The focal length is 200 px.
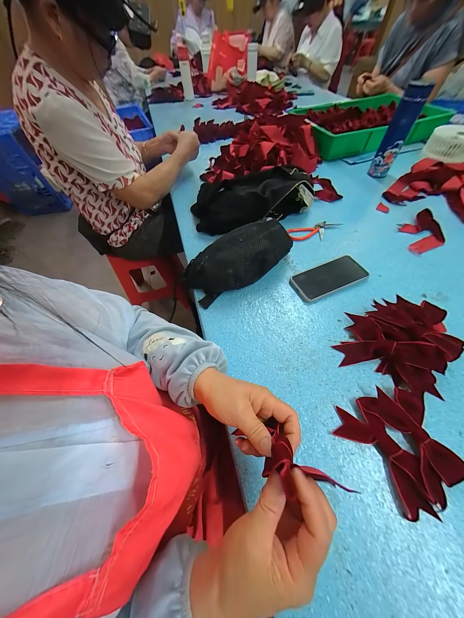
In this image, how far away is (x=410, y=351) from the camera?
12.40 inches

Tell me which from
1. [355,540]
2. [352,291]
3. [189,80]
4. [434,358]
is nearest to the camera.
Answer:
[355,540]

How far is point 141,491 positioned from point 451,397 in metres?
0.454

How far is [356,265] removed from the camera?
0.453 m

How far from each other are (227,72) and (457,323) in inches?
72.28

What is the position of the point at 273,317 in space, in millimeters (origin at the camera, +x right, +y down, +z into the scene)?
(86, 19, 412)

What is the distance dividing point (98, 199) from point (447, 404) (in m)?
0.973

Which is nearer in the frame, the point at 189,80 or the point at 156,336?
the point at 156,336

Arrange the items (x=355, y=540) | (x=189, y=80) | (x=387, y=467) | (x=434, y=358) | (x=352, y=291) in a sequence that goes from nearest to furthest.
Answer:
(x=355, y=540)
(x=387, y=467)
(x=434, y=358)
(x=352, y=291)
(x=189, y=80)

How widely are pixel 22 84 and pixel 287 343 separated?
77.2cm

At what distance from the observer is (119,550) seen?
159 millimetres

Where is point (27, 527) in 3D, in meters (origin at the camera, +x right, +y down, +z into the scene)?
(-0.137, 0.147, 0.133)

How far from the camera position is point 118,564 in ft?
0.517

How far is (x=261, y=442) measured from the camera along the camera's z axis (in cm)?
21.4

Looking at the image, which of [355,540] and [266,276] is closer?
[355,540]

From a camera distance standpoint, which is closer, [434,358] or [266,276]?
[434,358]

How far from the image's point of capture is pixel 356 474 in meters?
0.270

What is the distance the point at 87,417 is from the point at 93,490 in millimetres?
57

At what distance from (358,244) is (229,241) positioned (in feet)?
1.156

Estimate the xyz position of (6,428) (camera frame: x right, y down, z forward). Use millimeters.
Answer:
(-159, 85, 140)

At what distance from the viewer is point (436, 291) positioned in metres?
0.422

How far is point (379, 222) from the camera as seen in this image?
0.556 m

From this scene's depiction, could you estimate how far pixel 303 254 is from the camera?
0.506 meters
